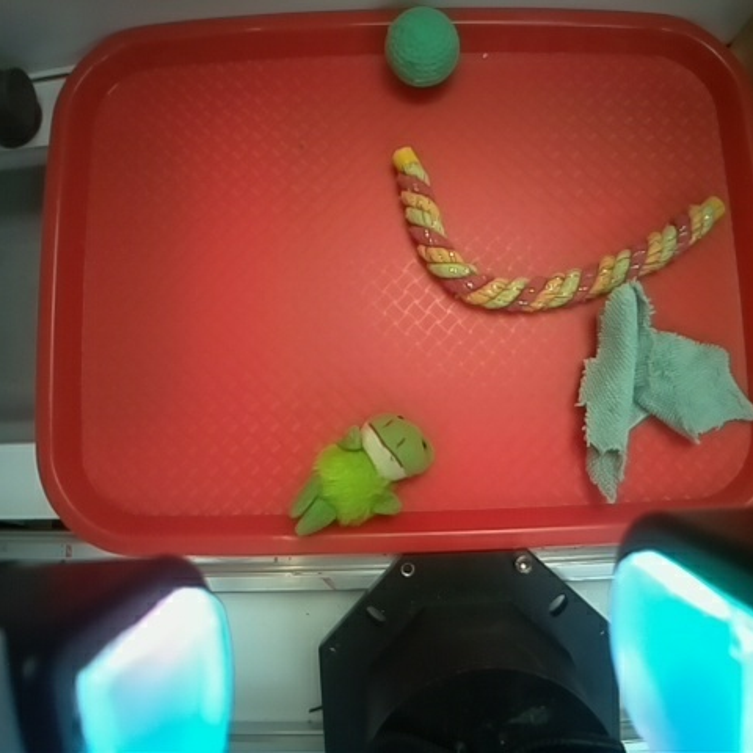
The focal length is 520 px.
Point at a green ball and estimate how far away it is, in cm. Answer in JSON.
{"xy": [422, 47], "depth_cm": 29.3}
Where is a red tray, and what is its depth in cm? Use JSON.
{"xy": [229, 237], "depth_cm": 31.0}
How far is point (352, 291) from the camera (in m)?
0.307
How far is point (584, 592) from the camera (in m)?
0.297
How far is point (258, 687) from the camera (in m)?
0.301
